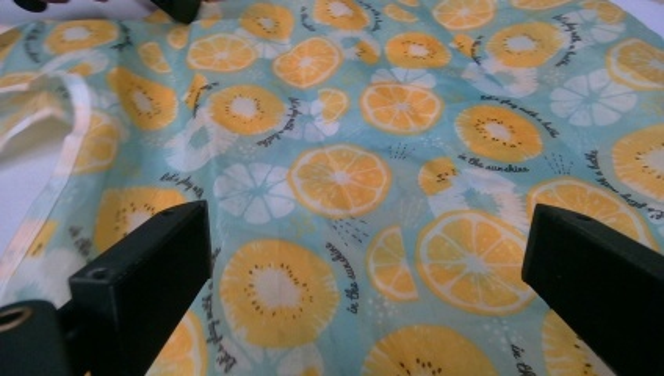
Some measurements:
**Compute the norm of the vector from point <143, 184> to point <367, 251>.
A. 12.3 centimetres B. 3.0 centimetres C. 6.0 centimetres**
A

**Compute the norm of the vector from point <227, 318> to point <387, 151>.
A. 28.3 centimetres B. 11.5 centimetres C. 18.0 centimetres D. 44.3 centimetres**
B

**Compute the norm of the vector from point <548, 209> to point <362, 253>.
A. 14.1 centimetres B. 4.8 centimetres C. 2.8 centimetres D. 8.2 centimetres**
D

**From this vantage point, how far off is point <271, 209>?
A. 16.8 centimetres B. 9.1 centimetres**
A

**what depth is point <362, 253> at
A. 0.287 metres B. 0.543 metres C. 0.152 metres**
C

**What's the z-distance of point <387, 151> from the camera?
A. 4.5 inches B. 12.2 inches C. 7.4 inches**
C

